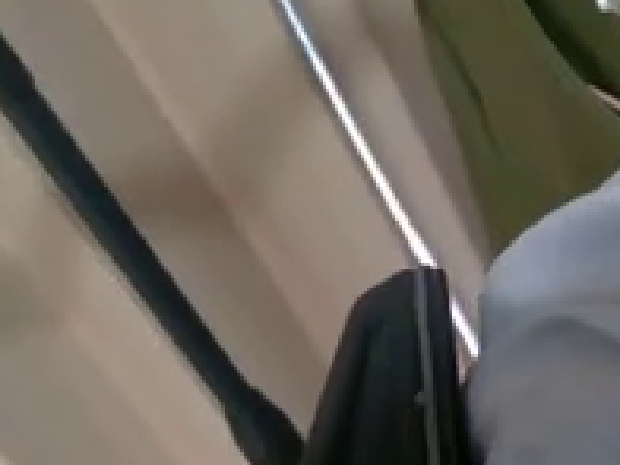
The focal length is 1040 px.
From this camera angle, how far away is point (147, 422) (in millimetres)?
845

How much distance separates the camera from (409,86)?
766mm

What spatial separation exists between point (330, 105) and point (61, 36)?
18.7 centimetres

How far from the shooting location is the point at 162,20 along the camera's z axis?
70.3cm

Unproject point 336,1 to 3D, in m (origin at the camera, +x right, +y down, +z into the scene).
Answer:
(0.021, -0.154, 0.715)

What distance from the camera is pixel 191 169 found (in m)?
0.758

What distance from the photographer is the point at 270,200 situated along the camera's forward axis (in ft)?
2.553

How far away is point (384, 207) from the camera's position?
80.6 centimetres

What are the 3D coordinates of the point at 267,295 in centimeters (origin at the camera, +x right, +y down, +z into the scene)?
(-3.1, 5.1, 82.2)

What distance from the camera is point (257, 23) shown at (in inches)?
27.81

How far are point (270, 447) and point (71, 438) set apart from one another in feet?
1.052

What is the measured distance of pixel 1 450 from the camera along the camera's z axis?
82.9 cm

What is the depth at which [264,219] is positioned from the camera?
0.785 metres

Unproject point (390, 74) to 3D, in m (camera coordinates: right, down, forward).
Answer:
(0.061, -0.113, 0.759)
